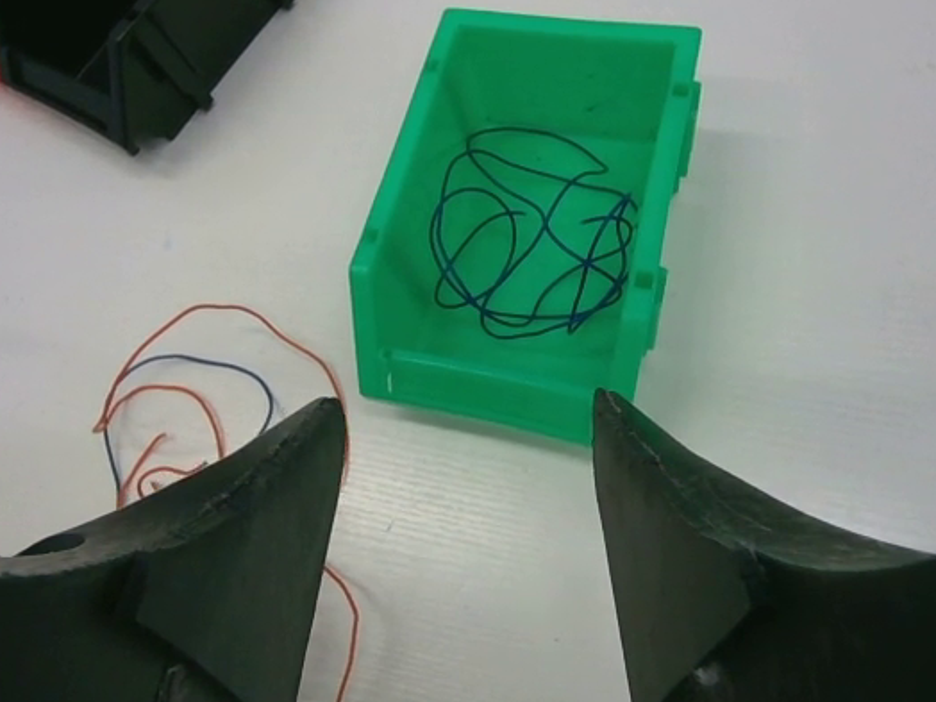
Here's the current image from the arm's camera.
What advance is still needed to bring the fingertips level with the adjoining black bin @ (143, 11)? approx. 28.3 centimeters
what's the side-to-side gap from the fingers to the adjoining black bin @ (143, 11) left 17.8 centimeters
